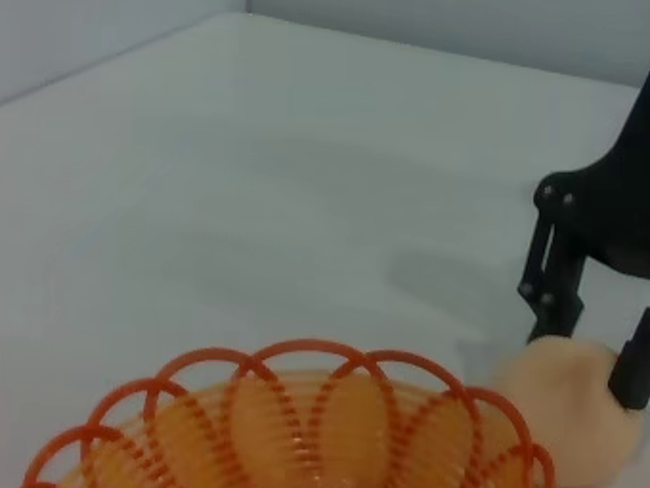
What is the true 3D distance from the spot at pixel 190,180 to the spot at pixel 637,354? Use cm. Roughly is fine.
30 cm
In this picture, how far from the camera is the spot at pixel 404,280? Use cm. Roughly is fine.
55 cm
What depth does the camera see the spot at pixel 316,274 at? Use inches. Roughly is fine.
21 in
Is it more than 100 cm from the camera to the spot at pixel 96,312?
No
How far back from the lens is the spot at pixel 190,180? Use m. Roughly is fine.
0.63 m
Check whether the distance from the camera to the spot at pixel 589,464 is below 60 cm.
Yes
